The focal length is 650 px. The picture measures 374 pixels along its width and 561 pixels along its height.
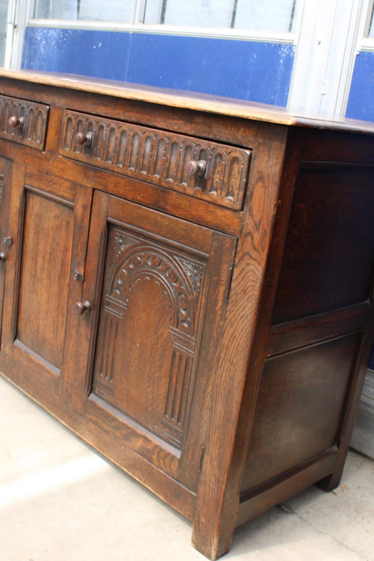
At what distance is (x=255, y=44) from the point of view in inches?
91.8

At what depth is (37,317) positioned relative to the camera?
6.70 feet

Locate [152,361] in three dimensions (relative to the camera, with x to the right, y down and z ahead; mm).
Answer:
(-89, 206, 1678)

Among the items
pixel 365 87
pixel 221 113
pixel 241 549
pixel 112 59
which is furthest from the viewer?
pixel 112 59

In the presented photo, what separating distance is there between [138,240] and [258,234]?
0.40 metres

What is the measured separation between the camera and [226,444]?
1489mm

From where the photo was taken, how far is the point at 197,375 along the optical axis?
1560 millimetres

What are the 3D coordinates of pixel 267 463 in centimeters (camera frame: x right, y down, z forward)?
(20, 45, 165)

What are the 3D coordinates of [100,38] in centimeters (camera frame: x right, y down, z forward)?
(-41, -115, 302)

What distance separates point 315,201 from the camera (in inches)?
57.3

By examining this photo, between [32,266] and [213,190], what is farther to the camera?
[32,266]

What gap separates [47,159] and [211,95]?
68 cm

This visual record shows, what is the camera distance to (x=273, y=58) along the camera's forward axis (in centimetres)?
227

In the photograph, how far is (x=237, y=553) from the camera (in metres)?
1.63

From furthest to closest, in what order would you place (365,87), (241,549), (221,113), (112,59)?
(112,59), (365,87), (241,549), (221,113)

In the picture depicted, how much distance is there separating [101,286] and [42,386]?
0.47 meters

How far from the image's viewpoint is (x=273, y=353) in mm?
1517

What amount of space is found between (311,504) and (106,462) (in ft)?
1.95

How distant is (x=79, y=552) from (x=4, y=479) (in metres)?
0.35

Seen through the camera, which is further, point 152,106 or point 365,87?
point 365,87

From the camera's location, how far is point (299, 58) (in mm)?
2177

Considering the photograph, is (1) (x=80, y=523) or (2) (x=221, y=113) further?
(1) (x=80, y=523)

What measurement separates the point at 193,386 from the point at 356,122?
764 millimetres
